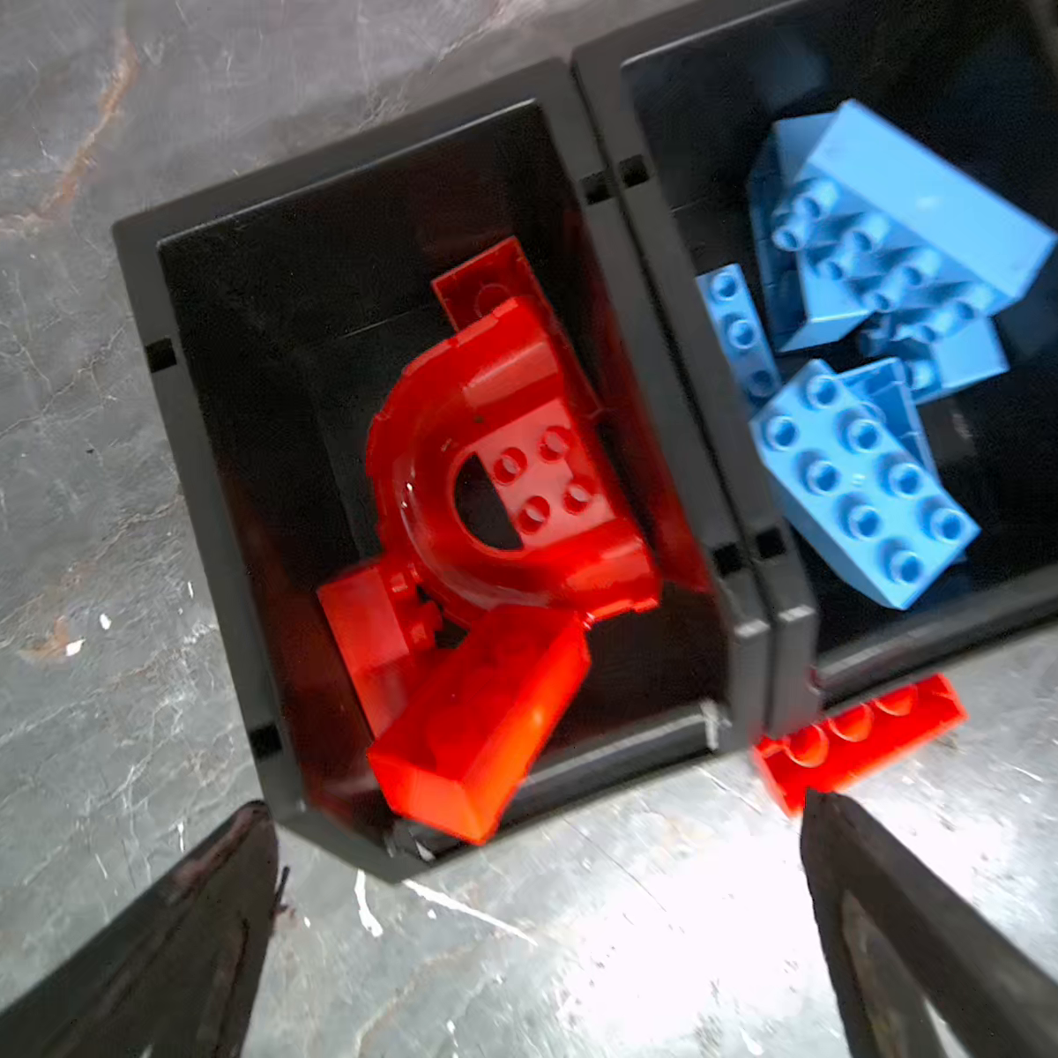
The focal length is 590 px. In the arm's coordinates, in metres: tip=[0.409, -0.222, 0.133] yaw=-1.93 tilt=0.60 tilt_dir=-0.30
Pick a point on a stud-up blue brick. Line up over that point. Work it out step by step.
Stud-up blue brick: at (858, 494)
Where the gripper would land: (553, 735)
Error right in the image ≈ 0.086 m
Error up in the image ≈ 0.061 m
Image right, in the arm's axes = (cos(yaw), sin(yaw)) = (cos(-1.93), sin(-1.93)) = (-0.352, -0.936)
Image up, in the arm's axes = (-sin(yaw), cos(yaw)) = (0.936, -0.352)
Move = error right · image right + error up · image up = 0.086 · (-0.352, -0.936) + 0.061 · (0.936, -0.352) = (0.027, -0.102) m
Goal = tip + move = (0.409, -0.222) + (0.027, -0.102) = (0.436, -0.324) m
Length of the move = √(0.027² + (-0.102)²) = 0.106 m
Lined up already (within 0.02 m)? 0.106 ≥ 0.02, so no
